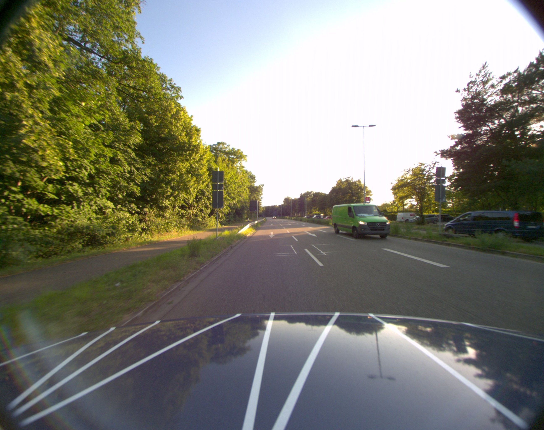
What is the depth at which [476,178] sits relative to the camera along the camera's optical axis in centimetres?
1752

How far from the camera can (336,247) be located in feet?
31.6

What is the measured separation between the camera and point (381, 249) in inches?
349

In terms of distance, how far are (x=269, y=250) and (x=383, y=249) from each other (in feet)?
17.4

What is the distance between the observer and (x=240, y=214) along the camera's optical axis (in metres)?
43.9

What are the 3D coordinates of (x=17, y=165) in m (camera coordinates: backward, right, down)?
(-5.90, -7.88, -1.59)

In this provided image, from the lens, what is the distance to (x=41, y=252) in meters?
6.52

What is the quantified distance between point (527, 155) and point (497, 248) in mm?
15949

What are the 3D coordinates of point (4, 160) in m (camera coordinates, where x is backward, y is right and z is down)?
(-4.76, -6.68, -1.40)

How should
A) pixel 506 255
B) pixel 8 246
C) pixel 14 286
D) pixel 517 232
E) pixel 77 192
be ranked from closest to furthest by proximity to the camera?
1. pixel 14 286
2. pixel 8 246
3. pixel 506 255
4. pixel 77 192
5. pixel 517 232

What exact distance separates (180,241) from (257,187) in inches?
2159

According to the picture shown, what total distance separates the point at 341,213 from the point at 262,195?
50.9 metres

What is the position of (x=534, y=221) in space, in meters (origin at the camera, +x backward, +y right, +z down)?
(-10.07, 13.78, 0.25)

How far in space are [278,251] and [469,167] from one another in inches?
729

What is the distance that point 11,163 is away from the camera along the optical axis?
15.9ft

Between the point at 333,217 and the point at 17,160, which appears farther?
the point at 333,217

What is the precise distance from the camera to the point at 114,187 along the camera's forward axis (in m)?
10.2

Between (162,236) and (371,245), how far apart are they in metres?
13.9

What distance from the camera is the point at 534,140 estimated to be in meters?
12.9

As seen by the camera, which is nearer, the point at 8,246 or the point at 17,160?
the point at 17,160

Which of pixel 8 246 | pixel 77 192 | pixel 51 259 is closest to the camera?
pixel 8 246

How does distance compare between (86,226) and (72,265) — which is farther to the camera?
(86,226)

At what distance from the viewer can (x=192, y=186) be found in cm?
1404
